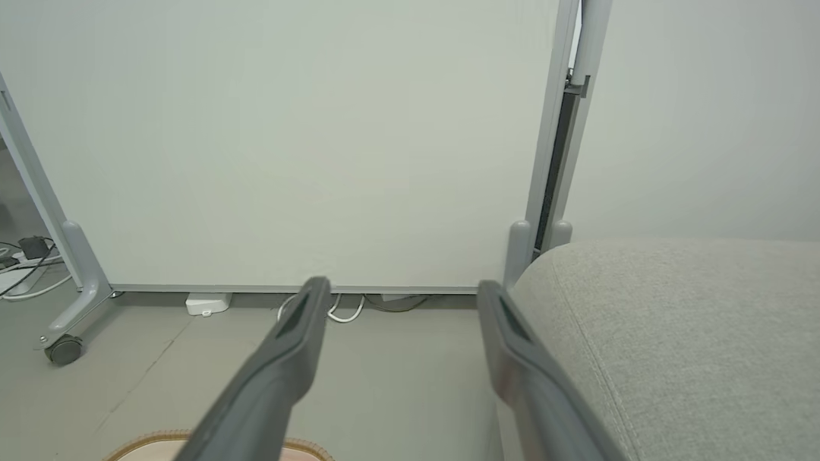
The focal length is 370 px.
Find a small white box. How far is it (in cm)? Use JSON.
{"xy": [205, 302], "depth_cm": 86.1}
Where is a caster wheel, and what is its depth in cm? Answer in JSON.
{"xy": [63, 352], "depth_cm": 72.3}
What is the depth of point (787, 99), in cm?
57.4
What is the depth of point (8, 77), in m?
0.603
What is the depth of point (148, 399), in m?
0.663
